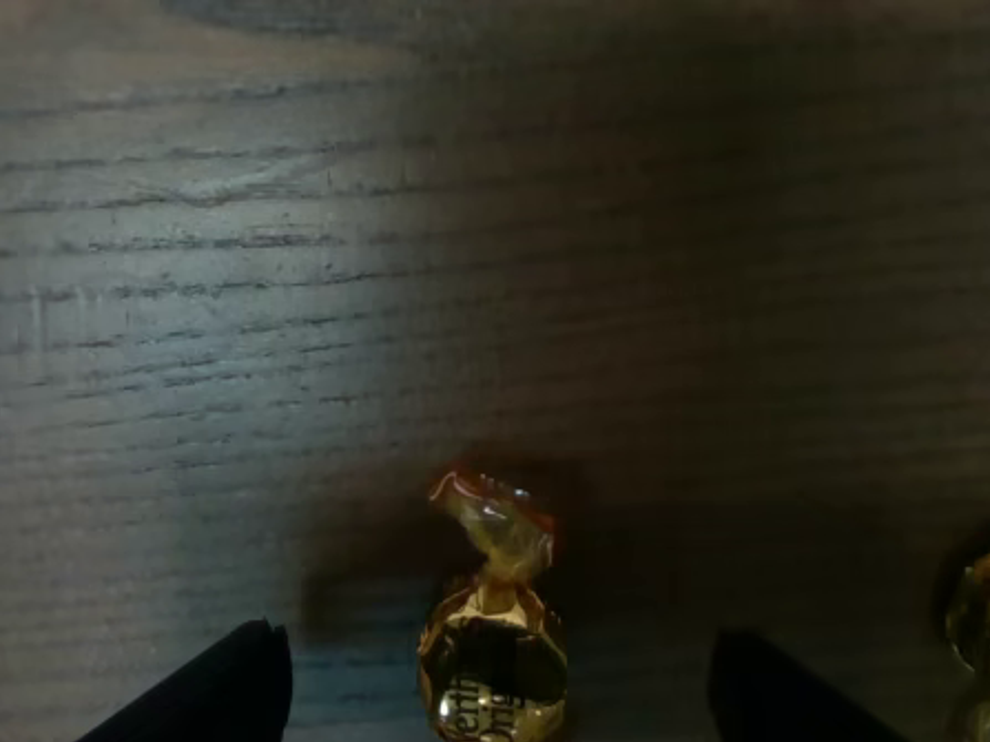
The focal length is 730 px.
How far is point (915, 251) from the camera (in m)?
0.099
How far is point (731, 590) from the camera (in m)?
0.108
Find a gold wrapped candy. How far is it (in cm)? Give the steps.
Position in the image: (495, 652)
Edge pixels: (421, 636), (556, 633)
Size in pixels = sqrt((556 - 421)^2 + (636 - 633)^2) = 135 px
Real size ≈ 1.8 cm
Depth = focal length * real size / size in pixels = 730 * 1.8 / 135 = 9.7 cm
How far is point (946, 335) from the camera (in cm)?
10.2
